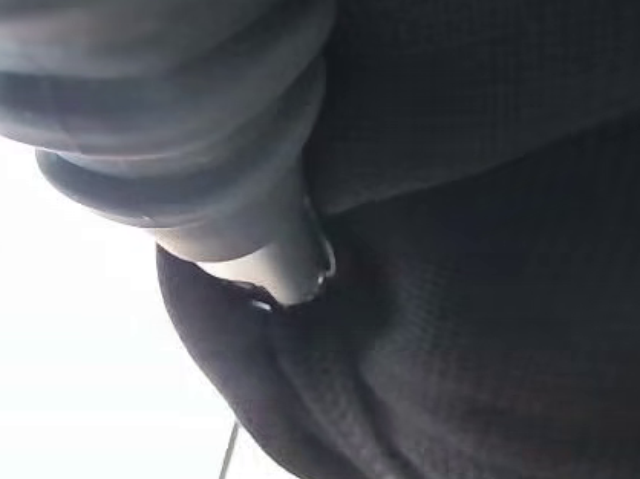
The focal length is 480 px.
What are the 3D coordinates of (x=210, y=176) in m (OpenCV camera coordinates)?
(-0.014, -0.008, 0.064)

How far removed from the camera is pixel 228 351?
3.93 inches

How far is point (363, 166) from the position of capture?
0.070 m

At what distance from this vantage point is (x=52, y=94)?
57 mm

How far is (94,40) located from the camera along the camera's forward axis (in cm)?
5.0

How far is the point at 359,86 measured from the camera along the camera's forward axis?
0.222 ft

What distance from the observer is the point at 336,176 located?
0.071 metres

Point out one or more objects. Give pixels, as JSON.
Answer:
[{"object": "dark cloth", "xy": [574, 244]}]

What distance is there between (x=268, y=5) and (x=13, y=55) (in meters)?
0.028

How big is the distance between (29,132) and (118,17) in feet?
0.070

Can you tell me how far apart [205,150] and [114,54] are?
14 mm

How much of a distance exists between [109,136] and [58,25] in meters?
0.012

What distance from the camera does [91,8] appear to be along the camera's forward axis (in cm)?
4.7

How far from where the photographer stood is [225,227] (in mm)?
68

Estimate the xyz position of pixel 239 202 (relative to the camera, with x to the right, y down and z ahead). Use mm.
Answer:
(-10, -5, 65)
